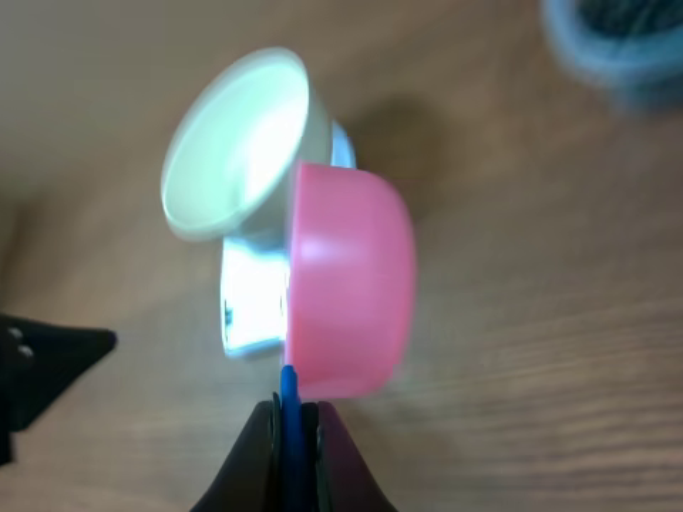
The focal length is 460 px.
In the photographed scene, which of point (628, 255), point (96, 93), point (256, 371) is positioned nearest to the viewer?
point (628, 255)

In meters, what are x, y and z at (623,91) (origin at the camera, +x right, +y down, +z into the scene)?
(0.169, -0.099, 0.292)

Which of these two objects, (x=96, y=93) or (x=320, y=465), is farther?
(x=96, y=93)

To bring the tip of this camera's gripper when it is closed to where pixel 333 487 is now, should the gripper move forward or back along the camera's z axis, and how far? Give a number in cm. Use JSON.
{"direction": "back", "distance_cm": 3.4}

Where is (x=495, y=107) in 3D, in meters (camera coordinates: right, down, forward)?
(0.119, -0.116, 0.372)

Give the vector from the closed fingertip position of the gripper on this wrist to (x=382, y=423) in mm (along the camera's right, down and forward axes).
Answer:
(37, 82, 232)

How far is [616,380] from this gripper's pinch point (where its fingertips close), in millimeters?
234

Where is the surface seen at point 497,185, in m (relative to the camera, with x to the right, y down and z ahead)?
(0.112, -0.051, 0.346)

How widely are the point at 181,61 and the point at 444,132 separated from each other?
48.1 centimetres

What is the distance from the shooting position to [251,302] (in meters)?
0.411

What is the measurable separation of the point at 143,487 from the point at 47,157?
0.690 metres

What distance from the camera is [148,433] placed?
455mm

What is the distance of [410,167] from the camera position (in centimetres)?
39.6

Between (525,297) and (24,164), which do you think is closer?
(525,297)

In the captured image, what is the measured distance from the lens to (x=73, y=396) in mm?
561

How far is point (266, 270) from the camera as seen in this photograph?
0.412m

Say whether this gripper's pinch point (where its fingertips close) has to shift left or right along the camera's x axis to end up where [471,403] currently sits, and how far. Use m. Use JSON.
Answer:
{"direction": "right", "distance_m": 0.091}

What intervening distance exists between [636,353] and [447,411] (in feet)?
0.364

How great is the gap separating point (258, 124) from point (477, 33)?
0.210m

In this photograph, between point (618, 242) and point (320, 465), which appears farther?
point (618, 242)

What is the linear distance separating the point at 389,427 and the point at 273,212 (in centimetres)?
17.3

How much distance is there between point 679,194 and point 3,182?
1081 millimetres

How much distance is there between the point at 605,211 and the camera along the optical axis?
299mm

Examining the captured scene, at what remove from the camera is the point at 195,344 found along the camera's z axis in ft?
1.523

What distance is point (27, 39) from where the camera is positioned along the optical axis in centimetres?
61.9

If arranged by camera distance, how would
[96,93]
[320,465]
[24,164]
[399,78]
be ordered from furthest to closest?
[24,164] → [96,93] → [399,78] → [320,465]

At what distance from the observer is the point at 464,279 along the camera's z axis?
333 mm
